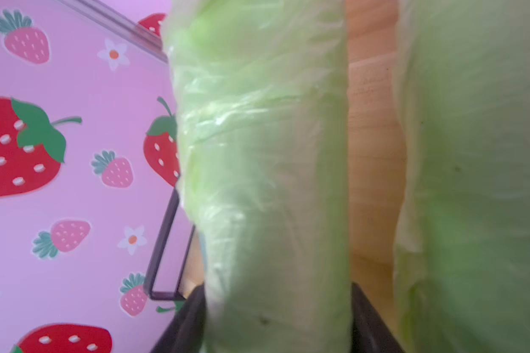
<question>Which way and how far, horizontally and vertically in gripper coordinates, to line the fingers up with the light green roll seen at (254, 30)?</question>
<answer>You'd move 0.2 in left and 3.1 in up.</answer>
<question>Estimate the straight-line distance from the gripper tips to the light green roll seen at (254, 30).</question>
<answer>That's about 3.2 in.</answer>
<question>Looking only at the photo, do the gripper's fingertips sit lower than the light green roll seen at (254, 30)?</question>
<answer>Yes.</answer>
